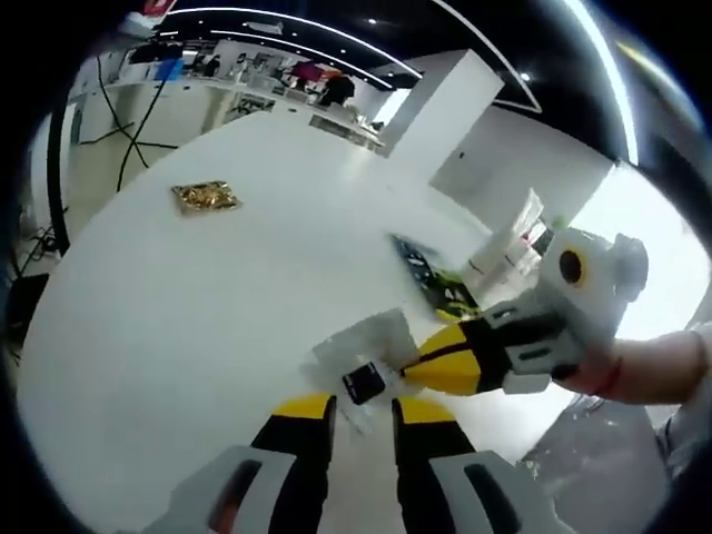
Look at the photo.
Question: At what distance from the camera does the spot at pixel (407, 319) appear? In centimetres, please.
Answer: I'd say 21.4 centimetres.

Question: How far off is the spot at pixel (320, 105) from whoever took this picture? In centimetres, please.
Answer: About 272.7 centimetres.

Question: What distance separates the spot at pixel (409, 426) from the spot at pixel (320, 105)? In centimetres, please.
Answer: approx 396.7 centimetres

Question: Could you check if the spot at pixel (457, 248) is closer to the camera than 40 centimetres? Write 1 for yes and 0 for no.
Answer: 0

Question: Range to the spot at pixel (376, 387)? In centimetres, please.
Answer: Roughly 13.2 centimetres.

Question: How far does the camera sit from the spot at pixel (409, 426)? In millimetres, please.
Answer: Roughly 81 millimetres.

